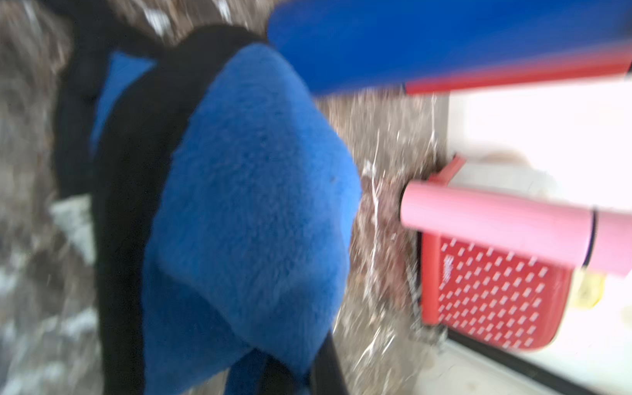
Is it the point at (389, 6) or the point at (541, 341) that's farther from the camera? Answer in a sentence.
My answer is the point at (541, 341).
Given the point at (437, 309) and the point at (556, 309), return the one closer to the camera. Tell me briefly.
Closer: the point at (556, 309)
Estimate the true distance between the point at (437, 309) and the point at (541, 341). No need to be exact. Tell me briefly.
approx 14 centimeters
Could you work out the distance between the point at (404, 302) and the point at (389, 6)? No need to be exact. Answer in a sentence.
I get 45 centimeters.
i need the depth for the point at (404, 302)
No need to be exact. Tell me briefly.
Close to 47 centimeters.
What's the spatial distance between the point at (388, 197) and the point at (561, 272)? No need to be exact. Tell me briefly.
approx 24 centimeters
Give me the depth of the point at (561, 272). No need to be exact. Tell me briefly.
37 centimeters from the camera.
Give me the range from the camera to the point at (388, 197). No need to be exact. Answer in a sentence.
It's roughly 36 centimeters from the lens.
